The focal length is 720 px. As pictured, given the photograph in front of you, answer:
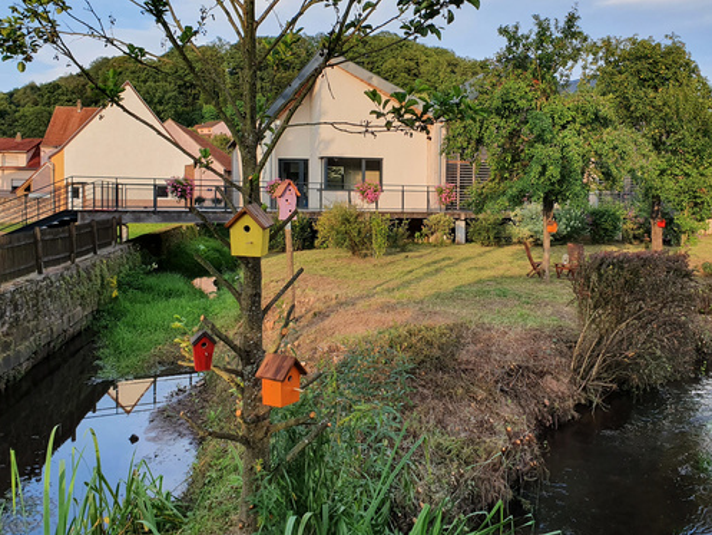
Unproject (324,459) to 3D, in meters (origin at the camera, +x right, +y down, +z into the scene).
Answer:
(-0.21, 1.30, 4.93)

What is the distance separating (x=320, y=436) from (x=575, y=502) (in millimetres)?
3595

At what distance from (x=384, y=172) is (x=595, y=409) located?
16.3 m

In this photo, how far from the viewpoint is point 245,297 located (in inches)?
173

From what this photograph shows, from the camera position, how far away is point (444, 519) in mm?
6078

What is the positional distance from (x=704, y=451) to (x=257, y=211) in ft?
22.2

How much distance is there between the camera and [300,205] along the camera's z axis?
24.7 m

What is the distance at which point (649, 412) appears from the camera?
390 inches

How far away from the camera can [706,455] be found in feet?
27.3

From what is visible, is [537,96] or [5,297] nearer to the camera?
[5,297]

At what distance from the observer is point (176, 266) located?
22.1 metres

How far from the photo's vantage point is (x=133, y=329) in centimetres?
1495

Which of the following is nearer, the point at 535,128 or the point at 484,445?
the point at 484,445

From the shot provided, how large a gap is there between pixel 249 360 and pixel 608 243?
2225cm

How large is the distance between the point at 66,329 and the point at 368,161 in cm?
1328

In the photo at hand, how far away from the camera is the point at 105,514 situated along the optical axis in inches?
218

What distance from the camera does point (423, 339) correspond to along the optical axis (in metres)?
8.94

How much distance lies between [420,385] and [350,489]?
9.65 ft

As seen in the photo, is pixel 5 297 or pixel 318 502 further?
pixel 5 297

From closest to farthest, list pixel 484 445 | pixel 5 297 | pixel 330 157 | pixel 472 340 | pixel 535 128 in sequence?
pixel 484 445
pixel 472 340
pixel 5 297
pixel 535 128
pixel 330 157

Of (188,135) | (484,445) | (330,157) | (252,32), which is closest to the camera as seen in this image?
(252,32)

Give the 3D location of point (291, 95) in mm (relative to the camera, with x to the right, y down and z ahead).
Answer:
(-445, -1190, 5027)

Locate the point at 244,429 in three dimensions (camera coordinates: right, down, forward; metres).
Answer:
(-0.69, 1.00, 4.52)
